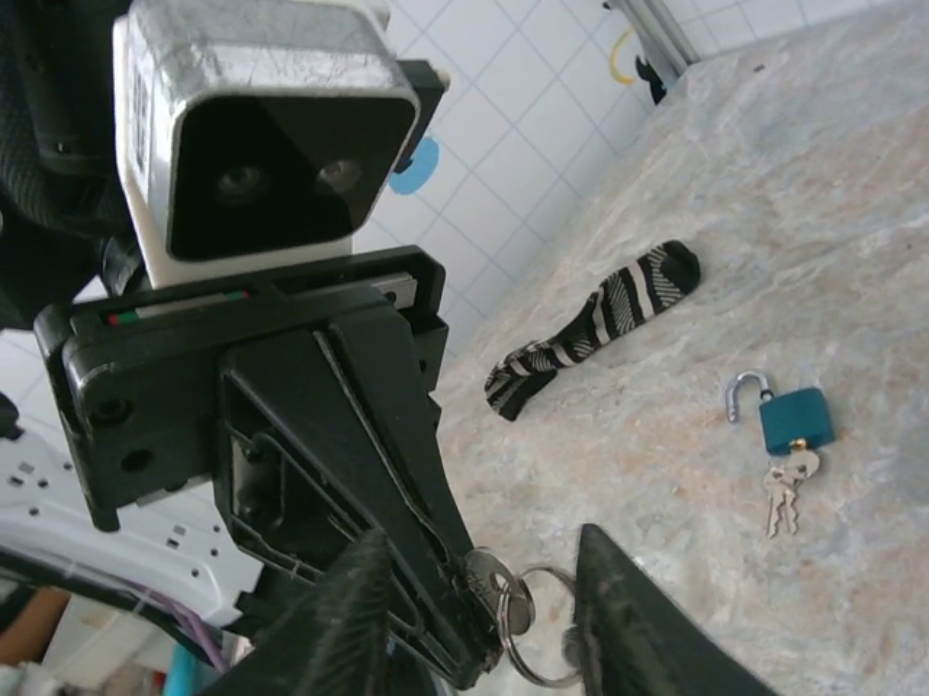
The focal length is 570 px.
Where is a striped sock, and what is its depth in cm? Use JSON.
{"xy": [595, 326], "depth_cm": 55.0}
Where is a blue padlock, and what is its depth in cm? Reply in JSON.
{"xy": [794, 418], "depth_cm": 34.1}
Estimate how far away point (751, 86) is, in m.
0.626
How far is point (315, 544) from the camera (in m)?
0.145
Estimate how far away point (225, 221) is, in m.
0.105
